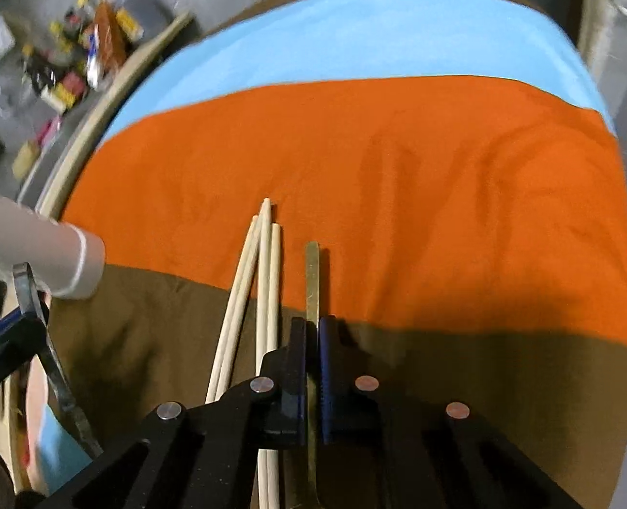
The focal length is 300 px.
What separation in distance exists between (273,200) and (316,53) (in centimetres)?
13.3

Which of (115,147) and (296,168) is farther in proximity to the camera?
(115,147)

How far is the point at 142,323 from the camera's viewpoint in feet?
0.533

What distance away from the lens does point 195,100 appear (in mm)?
225

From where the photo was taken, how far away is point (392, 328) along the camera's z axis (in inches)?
4.60

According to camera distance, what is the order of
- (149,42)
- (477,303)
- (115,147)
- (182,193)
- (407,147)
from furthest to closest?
1. (149,42)
2. (115,147)
3. (182,193)
4. (407,147)
5. (477,303)

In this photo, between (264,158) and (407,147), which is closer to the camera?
(407,147)

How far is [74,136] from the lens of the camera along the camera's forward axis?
0.418 m

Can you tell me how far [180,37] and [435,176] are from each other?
0.759 meters

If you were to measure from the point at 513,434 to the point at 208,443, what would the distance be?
0.110m

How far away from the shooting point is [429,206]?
13.1 cm

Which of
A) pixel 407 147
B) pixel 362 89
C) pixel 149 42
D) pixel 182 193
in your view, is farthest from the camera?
pixel 149 42

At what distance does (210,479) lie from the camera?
43 millimetres

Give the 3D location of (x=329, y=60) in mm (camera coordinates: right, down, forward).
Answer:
(12, -143, 186)

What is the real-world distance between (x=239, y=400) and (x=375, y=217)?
0.100m

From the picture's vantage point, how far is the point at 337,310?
12.6cm

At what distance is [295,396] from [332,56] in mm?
219

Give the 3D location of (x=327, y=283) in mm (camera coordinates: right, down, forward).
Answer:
(6, 13, 132)

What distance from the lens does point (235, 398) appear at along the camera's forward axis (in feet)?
0.228

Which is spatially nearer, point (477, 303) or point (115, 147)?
point (477, 303)

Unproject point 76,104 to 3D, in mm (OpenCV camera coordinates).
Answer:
(-643, -407, 538)

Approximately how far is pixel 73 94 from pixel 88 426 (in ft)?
2.656

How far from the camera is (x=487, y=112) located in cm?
13.4
